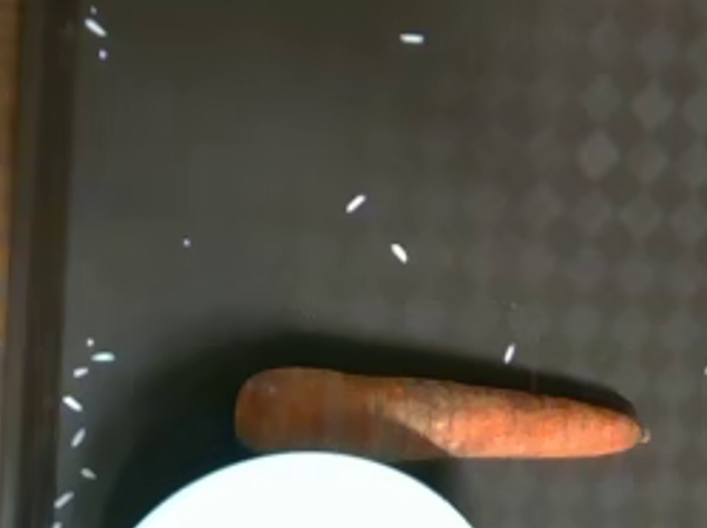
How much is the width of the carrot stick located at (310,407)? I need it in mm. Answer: 23 millimetres
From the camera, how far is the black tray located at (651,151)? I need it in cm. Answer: 29.2 centimetres
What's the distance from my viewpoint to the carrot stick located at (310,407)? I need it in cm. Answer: 27.6 centimetres
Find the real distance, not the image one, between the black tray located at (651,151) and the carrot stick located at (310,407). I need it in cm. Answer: 13.8 centimetres
